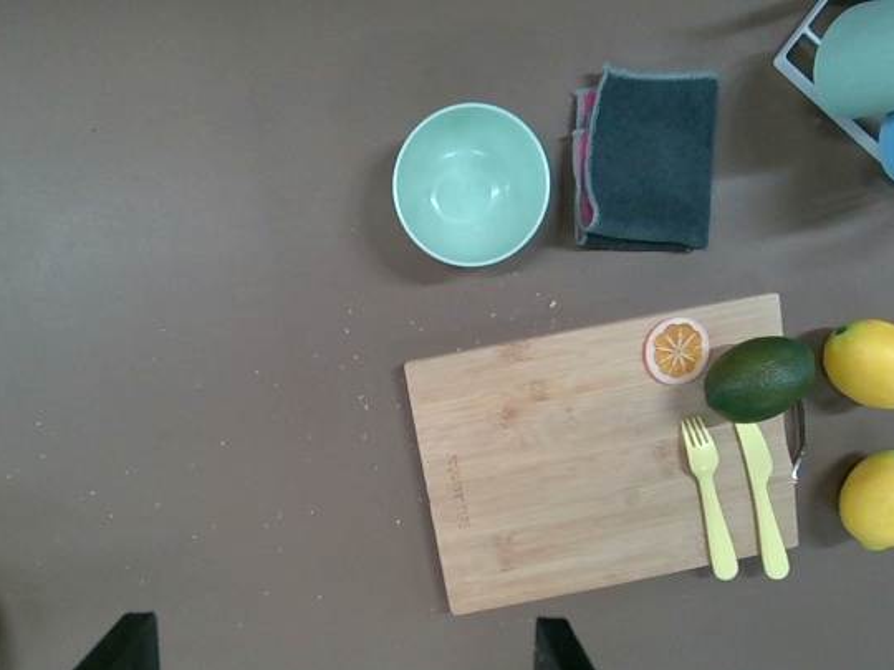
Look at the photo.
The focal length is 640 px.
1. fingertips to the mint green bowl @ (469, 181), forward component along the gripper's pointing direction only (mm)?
Approximately 379 millimeters
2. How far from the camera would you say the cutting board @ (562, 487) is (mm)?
Approximately 566 millimeters
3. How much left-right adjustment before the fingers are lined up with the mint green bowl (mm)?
Right 75 millimeters
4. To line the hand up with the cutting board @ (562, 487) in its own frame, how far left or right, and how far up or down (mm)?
Right 162 millimeters and down 64 millimeters
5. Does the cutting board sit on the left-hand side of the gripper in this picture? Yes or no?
No
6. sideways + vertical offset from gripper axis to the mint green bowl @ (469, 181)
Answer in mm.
Right 75 millimeters and up 194 millimeters
